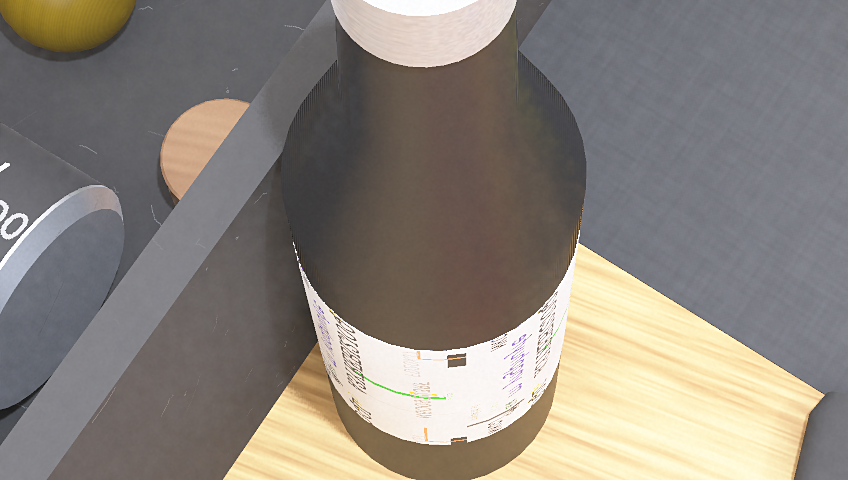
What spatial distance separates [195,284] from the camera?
1.245 ft

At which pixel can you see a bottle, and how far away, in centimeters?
[436, 232], 33.5 centimeters

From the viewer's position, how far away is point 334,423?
0.49 meters

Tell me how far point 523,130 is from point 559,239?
0.03 m

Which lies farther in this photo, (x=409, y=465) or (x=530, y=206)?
(x=409, y=465)

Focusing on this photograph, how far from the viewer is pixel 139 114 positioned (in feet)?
1.70

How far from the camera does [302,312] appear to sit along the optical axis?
466mm

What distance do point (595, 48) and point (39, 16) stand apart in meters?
0.15

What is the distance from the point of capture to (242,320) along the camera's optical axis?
1.388 ft

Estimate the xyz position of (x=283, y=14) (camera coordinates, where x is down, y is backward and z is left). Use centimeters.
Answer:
(-6.4, -52.7, 4.0)

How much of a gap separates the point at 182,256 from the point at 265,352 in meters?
0.08

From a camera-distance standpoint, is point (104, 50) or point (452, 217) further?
point (104, 50)

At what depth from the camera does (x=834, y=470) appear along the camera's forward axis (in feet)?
1.53

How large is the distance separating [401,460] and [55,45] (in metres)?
0.15

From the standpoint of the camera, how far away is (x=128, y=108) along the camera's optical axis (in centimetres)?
51.8

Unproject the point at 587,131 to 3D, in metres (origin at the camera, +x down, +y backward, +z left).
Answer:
(-0.030, -0.516, -0.045)

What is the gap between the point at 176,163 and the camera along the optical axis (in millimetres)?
490

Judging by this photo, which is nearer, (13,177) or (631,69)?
(13,177)
